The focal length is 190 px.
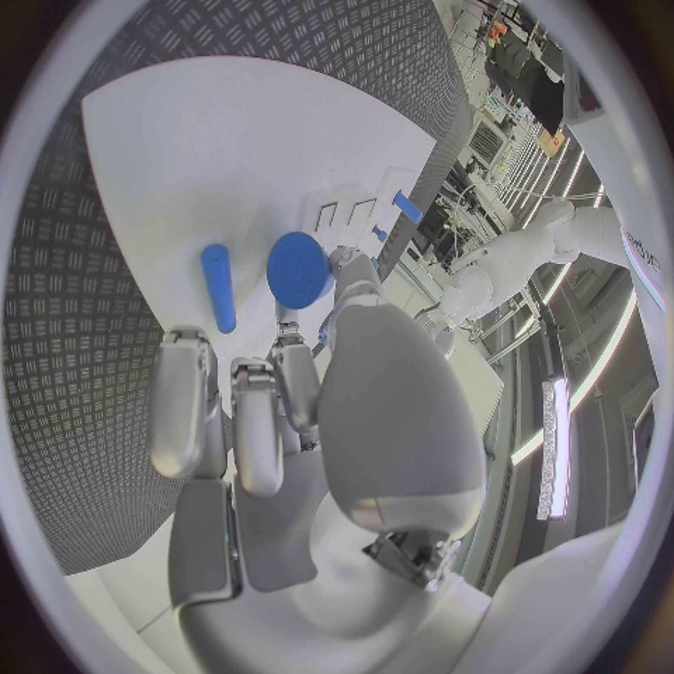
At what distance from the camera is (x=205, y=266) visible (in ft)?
0.26

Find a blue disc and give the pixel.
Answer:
[299,268]

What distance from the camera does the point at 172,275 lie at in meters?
0.07

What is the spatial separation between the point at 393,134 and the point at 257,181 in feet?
0.48

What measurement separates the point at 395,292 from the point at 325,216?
1.27 metres

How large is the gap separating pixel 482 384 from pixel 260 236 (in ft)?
5.13

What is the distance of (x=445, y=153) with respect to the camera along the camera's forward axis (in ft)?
0.99

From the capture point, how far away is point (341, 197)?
0.438 feet

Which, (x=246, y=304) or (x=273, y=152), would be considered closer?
(x=273, y=152)

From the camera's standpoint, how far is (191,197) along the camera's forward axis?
6.0 cm

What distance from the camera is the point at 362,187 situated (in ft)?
0.52

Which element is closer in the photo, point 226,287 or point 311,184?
point 226,287

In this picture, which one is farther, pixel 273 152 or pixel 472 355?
pixel 472 355

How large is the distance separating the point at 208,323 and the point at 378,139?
18.5 centimetres

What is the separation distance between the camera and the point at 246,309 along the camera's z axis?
14.6cm

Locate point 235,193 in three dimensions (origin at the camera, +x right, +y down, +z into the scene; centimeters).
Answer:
(-4.8, -5.8, 7.7)

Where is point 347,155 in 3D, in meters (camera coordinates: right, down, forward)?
(0.013, -0.111, 0.119)

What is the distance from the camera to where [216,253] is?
0.266 ft

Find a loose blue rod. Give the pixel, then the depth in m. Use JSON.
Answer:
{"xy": [218, 288], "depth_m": 0.088}
